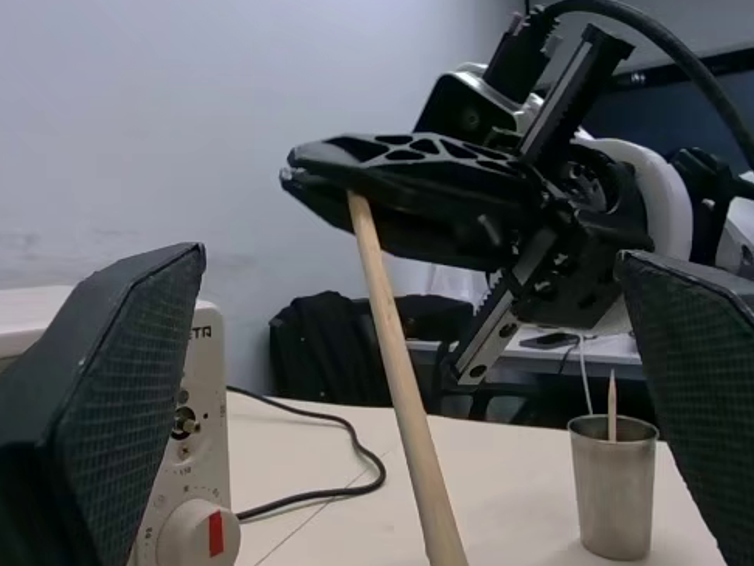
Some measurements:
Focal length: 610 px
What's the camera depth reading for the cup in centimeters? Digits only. 41.2
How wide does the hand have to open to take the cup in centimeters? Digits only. 5.1
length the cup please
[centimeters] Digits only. 8.1
